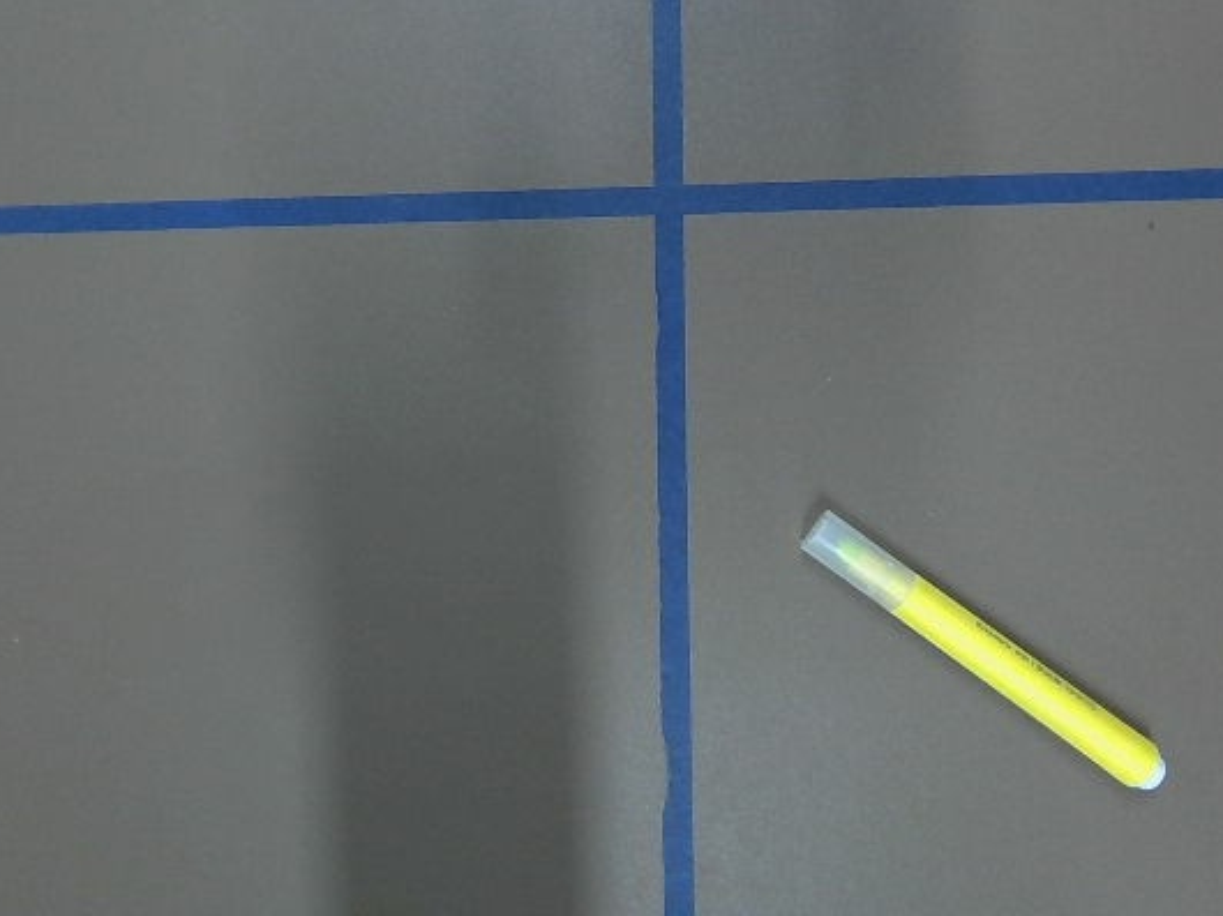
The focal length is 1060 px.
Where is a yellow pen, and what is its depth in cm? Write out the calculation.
Pixel: (1076, 718)
Edge pixels: (813, 529), (1162, 780)
Span in the image = √((1162 - 813)² + (780 - 529)²) = 430 px
True span ≈ 13.6 cm
Distance = focal length × true span / span in the image = 1060 × 13.6 / 430 = 33.5 cm
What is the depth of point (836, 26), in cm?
36.2
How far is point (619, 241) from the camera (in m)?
0.365
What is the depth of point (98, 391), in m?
0.376
